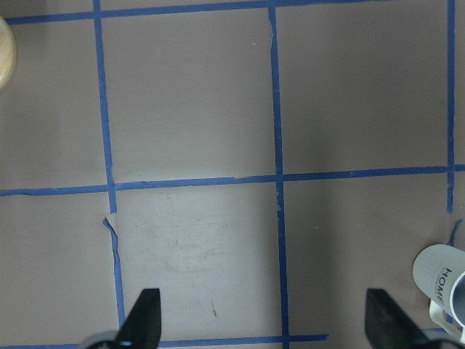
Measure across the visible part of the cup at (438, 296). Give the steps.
Real span ≈ 12.2 cm
Edge pixels: (438, 244), (438, 325)
Apparent span = 325 - 244 = 81 px
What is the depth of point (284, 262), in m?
0.49
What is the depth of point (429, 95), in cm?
46.3
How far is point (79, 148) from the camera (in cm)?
47.7
